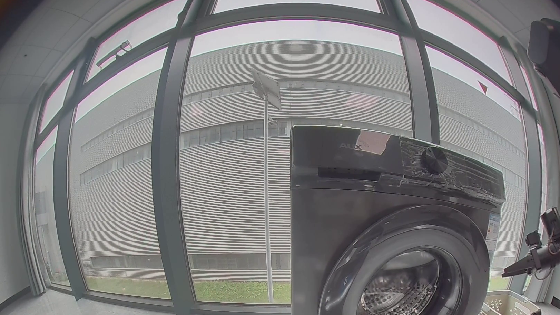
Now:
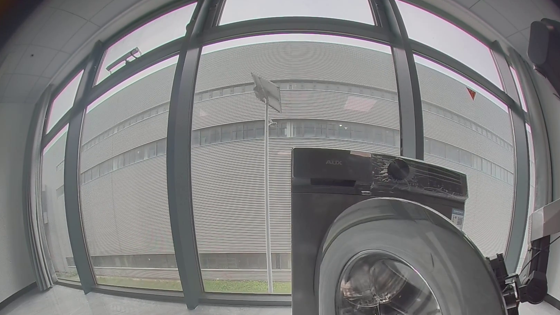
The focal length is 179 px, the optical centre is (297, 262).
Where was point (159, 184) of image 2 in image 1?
[147, 184]
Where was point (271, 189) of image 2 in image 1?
[271, 189]
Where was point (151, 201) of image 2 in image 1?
[139, 203]
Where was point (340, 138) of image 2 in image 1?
hidden
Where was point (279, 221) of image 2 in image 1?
[278, 222]
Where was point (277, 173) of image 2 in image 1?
[277, 172]
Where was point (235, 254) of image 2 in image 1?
[229, 261]
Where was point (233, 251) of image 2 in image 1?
[227, 258]
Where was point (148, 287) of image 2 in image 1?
[138, 295]
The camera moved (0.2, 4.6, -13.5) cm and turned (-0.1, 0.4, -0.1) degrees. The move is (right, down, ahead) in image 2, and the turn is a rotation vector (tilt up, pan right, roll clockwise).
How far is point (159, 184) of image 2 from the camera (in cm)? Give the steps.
Same point in image 1: (147, 184)
Lens distortion: too large to triangulate
Depth by eye ≈ 102.6 cm
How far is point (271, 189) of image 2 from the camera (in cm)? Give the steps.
Same point in image 1: (271, 189)
Lens distortion: small
Corrected for the turn = (271, 189) rotated by (0.1, -0.4, 0.1) degrees = (270, 189)
Shift in x = 270 - 271 = -1 px, too small to triangulate
Depth by eye ≈ 106.1 cm
